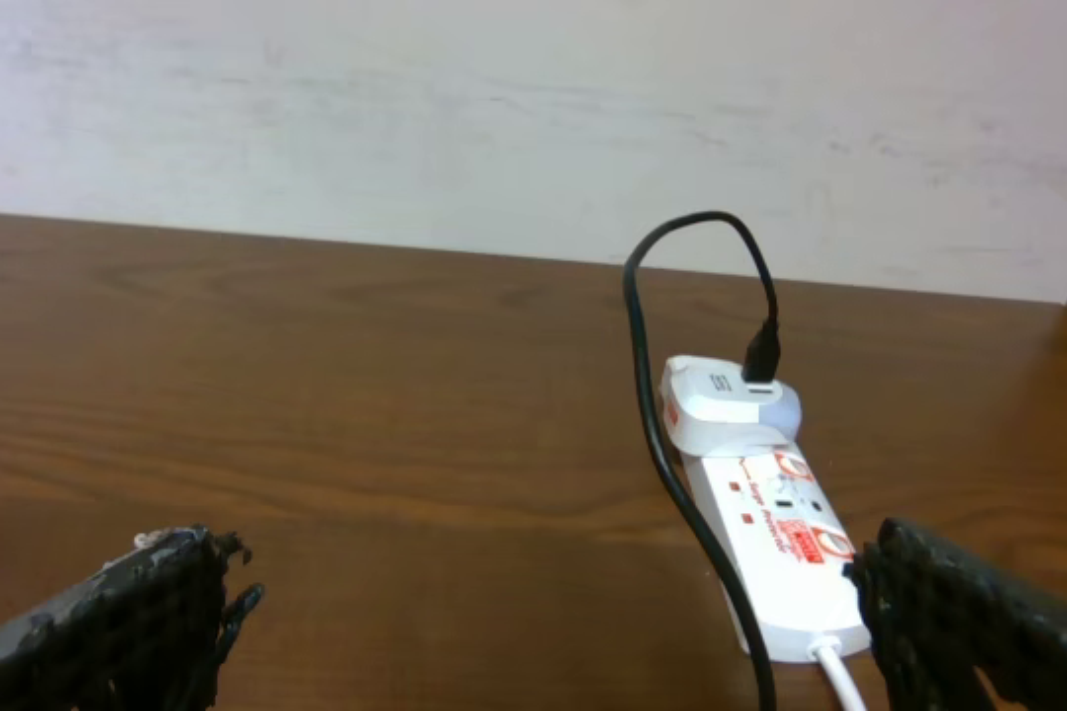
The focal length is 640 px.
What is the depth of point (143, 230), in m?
0.609
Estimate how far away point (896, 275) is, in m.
0.639
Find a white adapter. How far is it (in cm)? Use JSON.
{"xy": [732, 417], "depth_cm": 34.0}
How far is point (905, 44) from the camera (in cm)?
52.9
